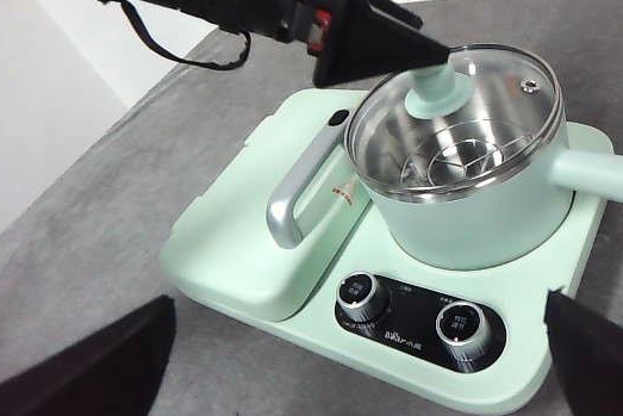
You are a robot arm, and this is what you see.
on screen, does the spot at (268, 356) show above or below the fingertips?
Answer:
below
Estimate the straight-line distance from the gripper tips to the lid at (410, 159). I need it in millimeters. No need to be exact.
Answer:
278 mm
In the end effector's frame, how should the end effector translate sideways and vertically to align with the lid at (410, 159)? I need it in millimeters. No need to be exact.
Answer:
right 37 mm, then down 55 mm
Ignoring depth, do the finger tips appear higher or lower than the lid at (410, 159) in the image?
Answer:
lower
